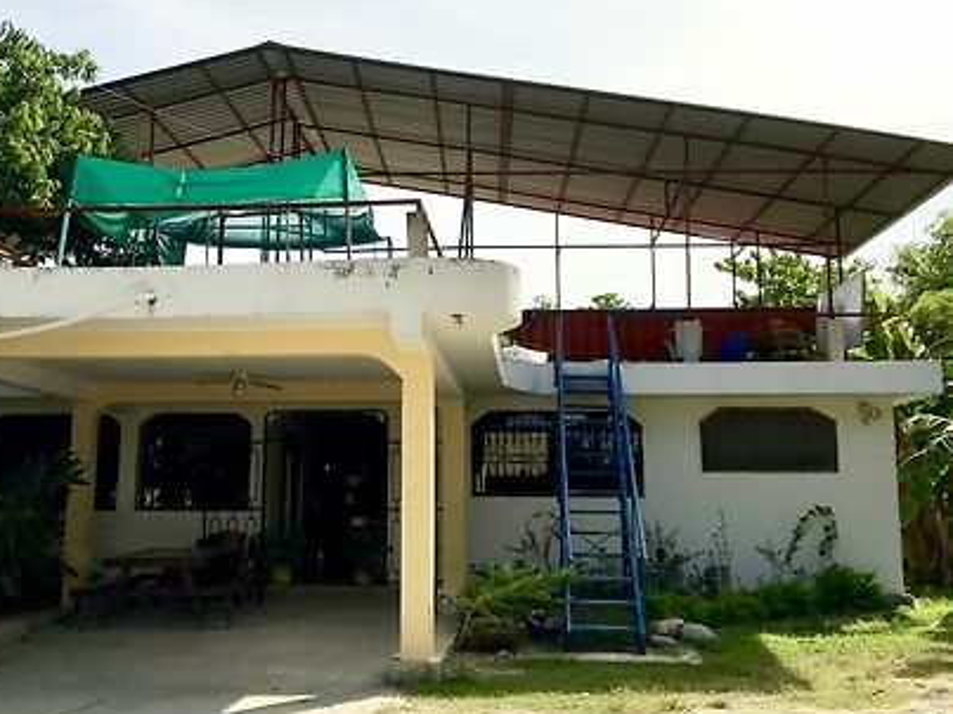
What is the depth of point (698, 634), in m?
10.11
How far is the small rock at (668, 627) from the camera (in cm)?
1010.5
